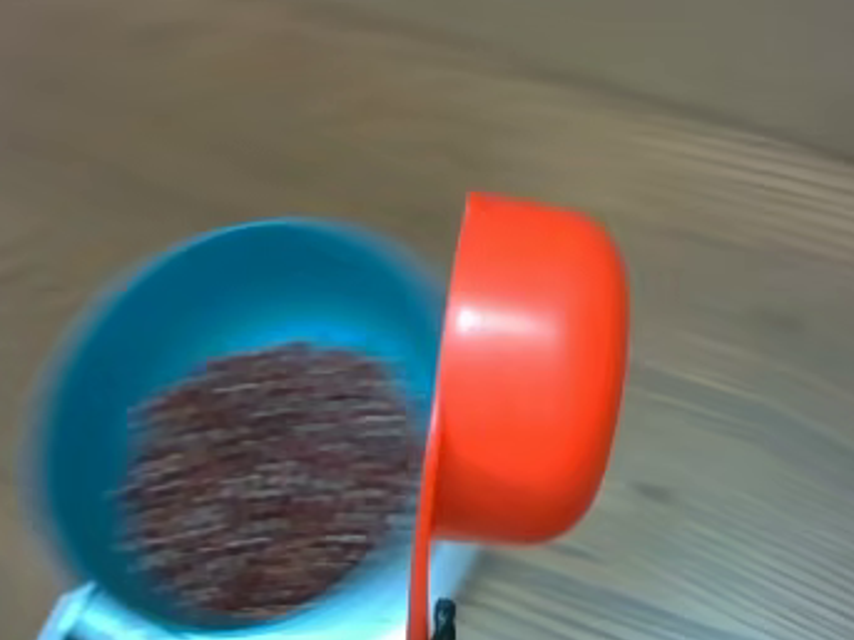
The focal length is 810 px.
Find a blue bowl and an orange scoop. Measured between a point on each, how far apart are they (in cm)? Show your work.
Blue bowl: pixel (260, 285), depth ≈ 35.6 cm
Orange scoop: pixel (536, 305), depth ≈ 12.0 cm
Difference in the image plane ≈ 10.2 cm
Depth difference = 35.6 − 12.0 = 23.6 cm
Distance = √(difference in the image plane² + depth difference²) = √(10.2² + 23.6²) = 25.7 cm
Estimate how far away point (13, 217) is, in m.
0.51
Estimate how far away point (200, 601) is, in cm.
31.5
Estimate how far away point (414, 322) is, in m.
0.34
